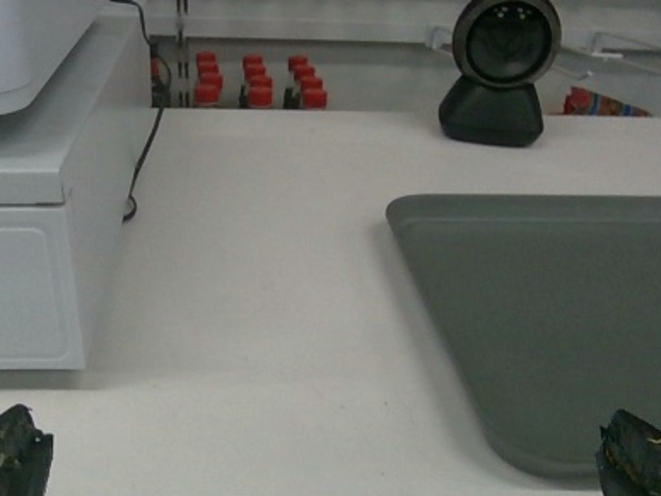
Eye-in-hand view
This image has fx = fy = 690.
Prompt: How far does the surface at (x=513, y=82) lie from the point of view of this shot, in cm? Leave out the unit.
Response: 65

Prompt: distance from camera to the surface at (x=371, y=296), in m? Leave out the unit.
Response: 0.41

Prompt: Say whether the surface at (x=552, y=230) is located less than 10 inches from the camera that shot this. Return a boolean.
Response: false

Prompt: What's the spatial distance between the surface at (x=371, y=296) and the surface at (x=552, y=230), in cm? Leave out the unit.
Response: 16

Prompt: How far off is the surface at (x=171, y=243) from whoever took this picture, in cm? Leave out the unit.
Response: 45

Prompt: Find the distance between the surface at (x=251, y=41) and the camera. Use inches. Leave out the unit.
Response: 43

